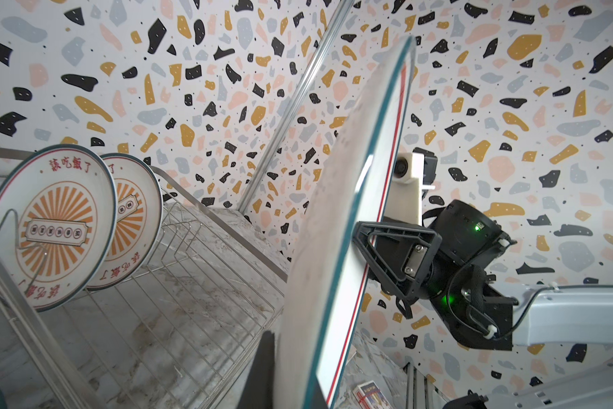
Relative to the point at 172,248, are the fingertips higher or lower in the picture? lower
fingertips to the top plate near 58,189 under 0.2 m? nope
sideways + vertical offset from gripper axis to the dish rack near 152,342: left by 0.173 m and down by 0.201 m
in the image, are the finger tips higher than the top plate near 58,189 nope
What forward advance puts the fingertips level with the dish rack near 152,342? 0.150 m
